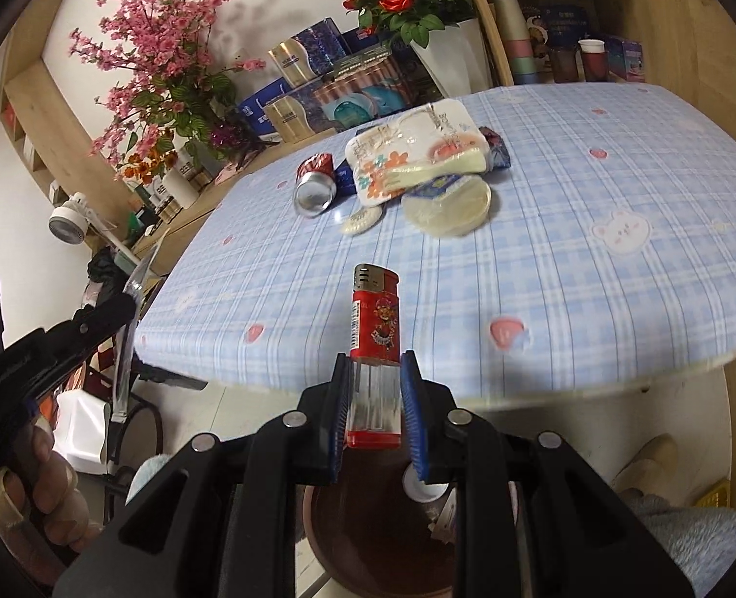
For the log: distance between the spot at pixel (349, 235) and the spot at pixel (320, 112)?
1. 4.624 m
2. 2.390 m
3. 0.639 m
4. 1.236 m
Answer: 3.
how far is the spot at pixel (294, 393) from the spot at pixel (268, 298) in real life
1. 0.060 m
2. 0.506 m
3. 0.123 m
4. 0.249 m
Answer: 3.
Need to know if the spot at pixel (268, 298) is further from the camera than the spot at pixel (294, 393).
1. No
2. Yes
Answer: 2.
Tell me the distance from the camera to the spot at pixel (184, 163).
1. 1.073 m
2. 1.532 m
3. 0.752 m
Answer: 1.
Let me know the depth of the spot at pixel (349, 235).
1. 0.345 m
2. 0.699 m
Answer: 1.
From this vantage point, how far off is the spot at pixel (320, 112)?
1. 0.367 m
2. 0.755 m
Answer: 2.
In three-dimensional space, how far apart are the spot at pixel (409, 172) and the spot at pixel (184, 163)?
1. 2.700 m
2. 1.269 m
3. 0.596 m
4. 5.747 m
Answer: 2.
